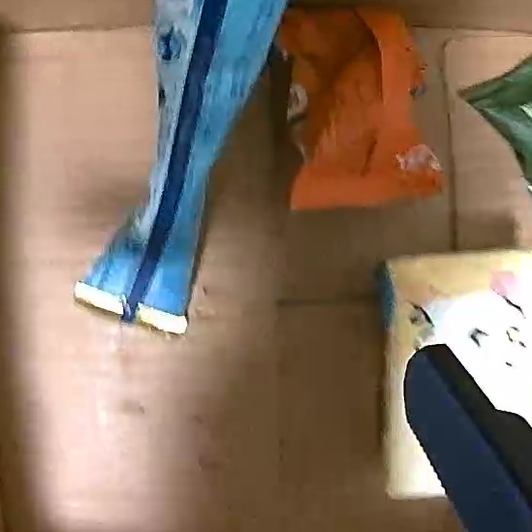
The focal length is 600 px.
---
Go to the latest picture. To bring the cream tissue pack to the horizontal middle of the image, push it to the left.
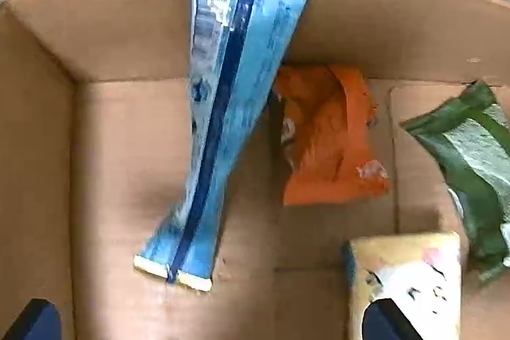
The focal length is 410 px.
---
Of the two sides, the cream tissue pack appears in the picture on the right.
